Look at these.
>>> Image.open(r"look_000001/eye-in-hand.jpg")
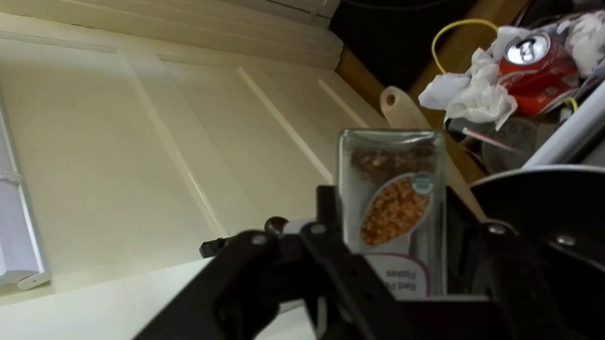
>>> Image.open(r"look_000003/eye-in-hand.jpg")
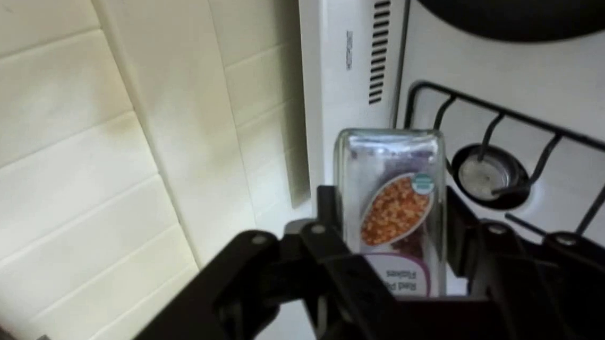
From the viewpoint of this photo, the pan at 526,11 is 0.29m away.
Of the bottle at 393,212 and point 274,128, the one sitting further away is point 274,128.
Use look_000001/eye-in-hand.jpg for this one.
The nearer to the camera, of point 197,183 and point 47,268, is point 47,268.
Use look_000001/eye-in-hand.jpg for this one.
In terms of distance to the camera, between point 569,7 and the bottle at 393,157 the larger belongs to point 569,7.
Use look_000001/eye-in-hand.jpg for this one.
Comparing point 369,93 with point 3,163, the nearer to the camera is point 3,163.
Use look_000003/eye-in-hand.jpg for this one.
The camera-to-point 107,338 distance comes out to 0.49m.
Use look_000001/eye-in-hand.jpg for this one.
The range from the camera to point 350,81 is 1.79m.
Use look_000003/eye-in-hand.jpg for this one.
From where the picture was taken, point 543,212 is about 0.44m away.
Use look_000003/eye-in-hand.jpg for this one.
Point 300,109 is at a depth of 0.56m.
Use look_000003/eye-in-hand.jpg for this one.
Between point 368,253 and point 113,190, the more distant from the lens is point 113,190.
